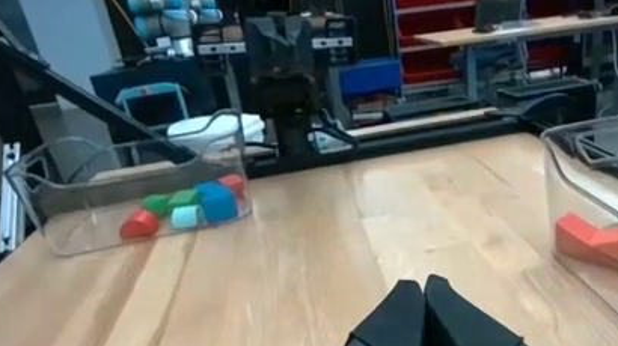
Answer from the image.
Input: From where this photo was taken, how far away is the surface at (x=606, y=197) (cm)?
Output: 49 centimetres from the camera.
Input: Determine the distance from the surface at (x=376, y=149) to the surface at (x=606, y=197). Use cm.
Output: approx 34 centimetres
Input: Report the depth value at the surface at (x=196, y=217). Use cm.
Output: Its depth is about 61 centimetres.
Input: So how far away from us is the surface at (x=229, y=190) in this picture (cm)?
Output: I'd estimate 61 centimetres.
